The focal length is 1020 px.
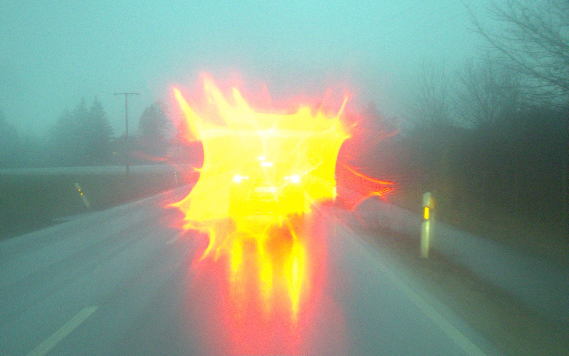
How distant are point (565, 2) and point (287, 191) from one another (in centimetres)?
762

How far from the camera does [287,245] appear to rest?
22623 mm

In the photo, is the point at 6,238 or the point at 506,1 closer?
the point at 6,238

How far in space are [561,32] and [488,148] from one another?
8.78 meters

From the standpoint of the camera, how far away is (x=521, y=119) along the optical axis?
30.9 m

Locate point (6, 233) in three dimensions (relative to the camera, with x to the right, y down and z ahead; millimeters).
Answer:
(-6156, 1299, 22616)

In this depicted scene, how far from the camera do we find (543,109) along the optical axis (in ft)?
96.3

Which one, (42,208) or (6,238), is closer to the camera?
(6,238)

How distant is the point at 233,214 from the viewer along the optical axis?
2250 cm

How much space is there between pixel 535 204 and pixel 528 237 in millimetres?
7705

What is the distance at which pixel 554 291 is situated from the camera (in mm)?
13709

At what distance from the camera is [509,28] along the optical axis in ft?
104

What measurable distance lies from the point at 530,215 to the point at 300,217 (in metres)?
10.1

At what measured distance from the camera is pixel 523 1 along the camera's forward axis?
1257 inches

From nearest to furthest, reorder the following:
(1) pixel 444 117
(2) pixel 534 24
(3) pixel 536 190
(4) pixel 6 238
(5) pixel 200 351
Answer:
(5) pixel 200 351, (4) pixel 6 238, (3) pixel 536 190, (2) pixel 534 24, (1) pixel 444 117

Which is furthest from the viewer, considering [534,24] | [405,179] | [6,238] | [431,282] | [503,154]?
[503,154]

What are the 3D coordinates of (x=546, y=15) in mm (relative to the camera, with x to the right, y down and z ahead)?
(8898, -5315, 34171)

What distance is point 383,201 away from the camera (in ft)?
54.0

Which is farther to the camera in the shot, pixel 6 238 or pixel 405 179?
pixel 6 238

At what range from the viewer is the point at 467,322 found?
9.69 metres

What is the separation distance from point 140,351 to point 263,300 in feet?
46.6

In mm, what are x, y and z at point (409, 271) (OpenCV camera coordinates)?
(1869, 1418, 14981)

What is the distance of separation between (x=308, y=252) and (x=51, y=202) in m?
14.3
